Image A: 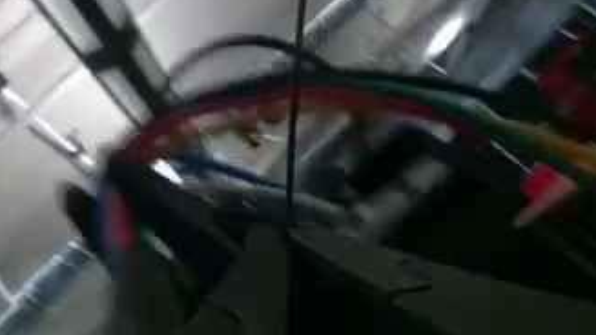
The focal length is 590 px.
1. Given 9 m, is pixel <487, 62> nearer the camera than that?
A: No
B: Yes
B: Yes
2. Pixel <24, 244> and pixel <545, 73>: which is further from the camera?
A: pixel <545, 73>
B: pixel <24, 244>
A: pixel <545, 73>
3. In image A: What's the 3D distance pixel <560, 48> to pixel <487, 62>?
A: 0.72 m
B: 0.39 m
A: 0.72 m
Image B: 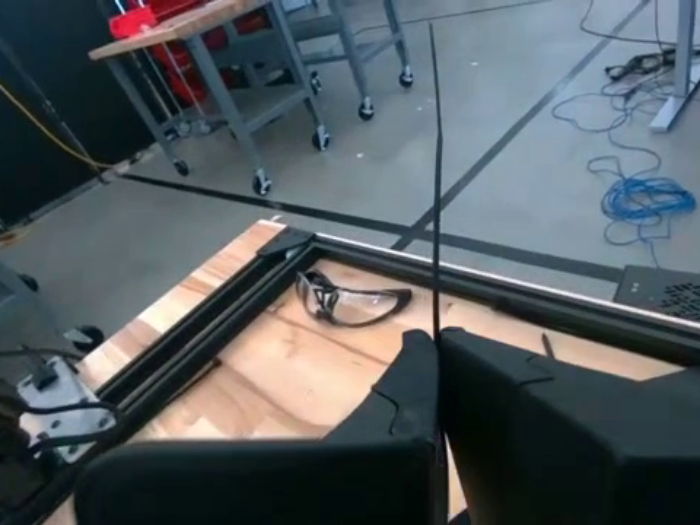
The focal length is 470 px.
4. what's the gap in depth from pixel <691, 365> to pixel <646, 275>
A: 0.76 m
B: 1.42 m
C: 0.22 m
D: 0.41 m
D: 0.41 m
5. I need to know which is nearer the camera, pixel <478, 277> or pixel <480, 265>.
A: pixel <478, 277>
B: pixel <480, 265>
A: pixel <478, 277>
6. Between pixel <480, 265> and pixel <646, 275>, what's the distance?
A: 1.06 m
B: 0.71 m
A: 1.06 m
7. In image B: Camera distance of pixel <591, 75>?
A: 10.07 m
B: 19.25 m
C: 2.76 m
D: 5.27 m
C: 2.76 m
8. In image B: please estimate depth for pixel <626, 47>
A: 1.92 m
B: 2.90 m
B: 2.90 m
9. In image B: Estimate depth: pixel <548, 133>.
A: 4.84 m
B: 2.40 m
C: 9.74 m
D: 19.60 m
B: 2.40 m
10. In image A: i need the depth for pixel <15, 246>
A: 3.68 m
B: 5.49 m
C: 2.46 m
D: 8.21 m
A: 3.68 m
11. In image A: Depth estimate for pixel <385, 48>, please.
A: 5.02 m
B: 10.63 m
A: 5.02 m
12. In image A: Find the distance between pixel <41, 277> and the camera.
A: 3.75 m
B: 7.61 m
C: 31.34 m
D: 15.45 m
A: 3.75 m
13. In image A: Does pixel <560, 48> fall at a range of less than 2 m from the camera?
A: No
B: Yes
A: No
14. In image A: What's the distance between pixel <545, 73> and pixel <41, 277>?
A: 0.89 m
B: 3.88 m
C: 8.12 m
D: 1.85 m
B: 3.88 m
